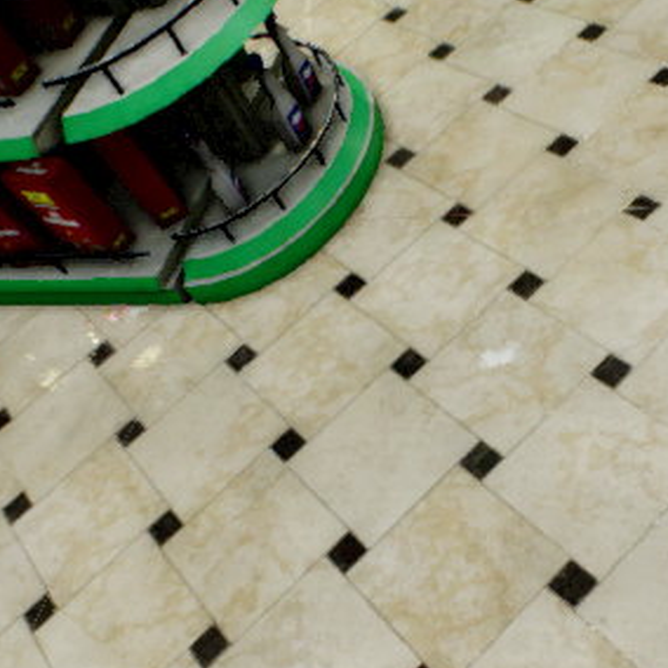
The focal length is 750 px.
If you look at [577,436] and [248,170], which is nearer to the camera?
[577,436]

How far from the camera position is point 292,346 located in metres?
2.59

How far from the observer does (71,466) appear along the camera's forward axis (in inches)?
105

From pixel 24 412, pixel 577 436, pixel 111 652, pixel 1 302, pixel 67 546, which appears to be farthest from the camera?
pixel 1 302

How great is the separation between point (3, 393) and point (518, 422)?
6.61 ft

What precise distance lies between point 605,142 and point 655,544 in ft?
4.86

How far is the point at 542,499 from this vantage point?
185 cm

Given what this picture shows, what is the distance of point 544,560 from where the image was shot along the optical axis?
1.74 m

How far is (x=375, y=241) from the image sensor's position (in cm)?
275

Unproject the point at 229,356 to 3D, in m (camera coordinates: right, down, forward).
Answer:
(-0.33, 0.10, 2.69)

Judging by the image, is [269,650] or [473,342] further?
[473,342]

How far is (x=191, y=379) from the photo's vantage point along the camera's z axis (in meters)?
2.70

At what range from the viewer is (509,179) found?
2656mm

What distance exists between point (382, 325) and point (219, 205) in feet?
2.84

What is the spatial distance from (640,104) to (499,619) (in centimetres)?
186

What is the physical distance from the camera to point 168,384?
108 inches

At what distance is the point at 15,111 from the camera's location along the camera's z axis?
2605mm

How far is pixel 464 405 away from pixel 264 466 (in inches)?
25.2

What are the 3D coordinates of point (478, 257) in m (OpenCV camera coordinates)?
(0.49, -0.24, 2.49)

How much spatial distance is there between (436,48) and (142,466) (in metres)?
2.09

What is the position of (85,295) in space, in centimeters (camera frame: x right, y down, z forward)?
(-91, -11, 314)

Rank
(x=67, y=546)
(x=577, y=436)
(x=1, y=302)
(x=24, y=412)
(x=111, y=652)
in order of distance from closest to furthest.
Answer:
(x=577, y=436) < (x=111, y=652) < (x=67, y=546) < (x=24, y=412) < (x=1, y=302)
